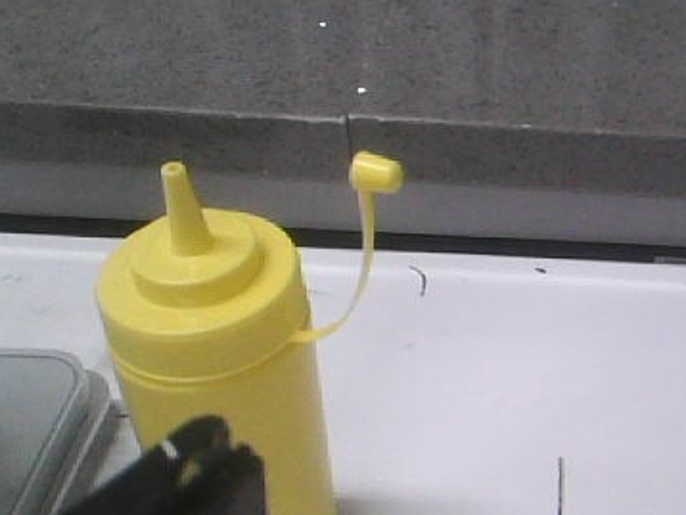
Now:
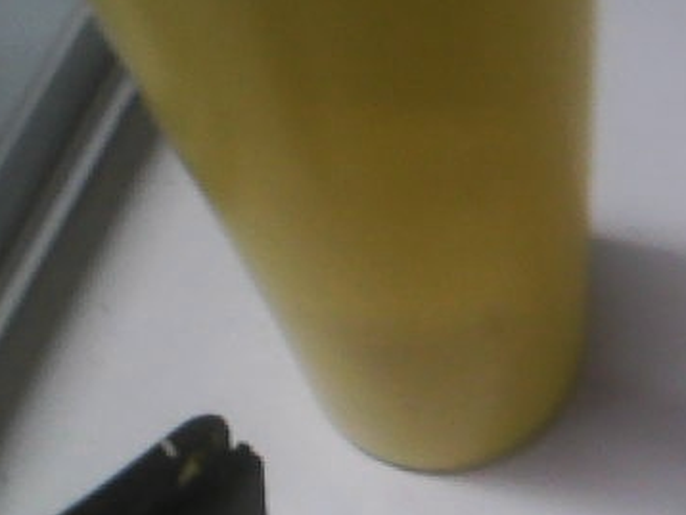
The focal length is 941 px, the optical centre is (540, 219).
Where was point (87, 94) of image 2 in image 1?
[64, 456]
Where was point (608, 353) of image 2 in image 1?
out of view
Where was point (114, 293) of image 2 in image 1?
out of view
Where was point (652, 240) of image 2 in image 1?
[380, 496]
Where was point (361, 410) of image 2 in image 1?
out of view
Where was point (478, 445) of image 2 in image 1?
out of view
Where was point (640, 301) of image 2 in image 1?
out of view
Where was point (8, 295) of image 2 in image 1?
out of view
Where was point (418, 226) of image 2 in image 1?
hidden
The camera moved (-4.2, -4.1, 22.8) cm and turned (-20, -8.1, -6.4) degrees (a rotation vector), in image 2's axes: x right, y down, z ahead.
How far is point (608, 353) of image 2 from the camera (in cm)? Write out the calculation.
Match in image 1: out of view, so can't triangulate
Depth ≈ 21.4 cm
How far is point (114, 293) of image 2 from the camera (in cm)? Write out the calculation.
Match in image 1: out of view, so can't triangulate
Depth ≈ 22.2 cm
